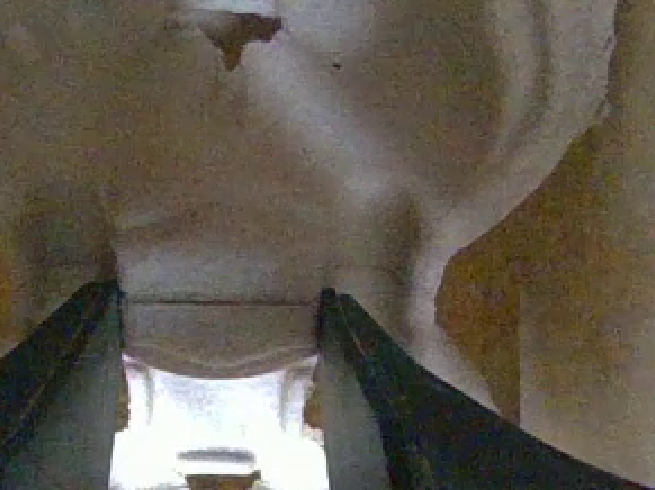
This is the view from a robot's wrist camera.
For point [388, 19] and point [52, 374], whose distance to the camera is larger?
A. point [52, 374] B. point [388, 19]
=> B
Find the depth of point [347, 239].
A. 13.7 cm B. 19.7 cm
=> A
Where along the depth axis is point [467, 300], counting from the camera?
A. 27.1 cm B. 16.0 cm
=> B
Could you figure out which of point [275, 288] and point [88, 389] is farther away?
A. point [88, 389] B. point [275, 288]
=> B
